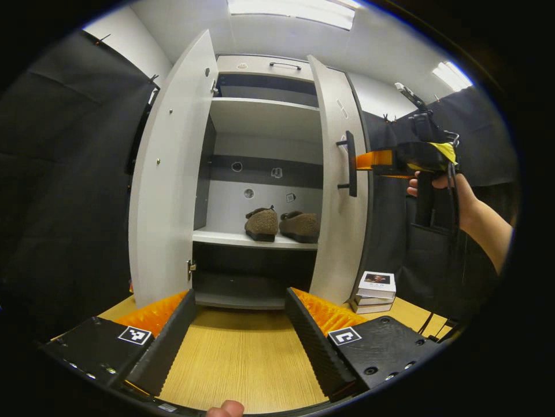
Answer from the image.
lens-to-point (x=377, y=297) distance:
52.6 cm
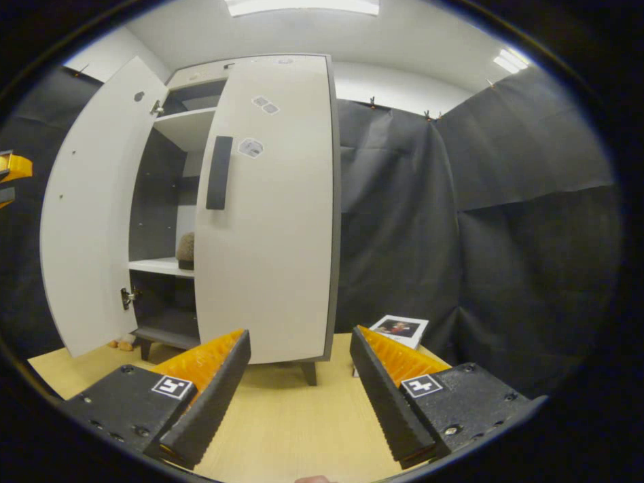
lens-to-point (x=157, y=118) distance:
36.8 cm
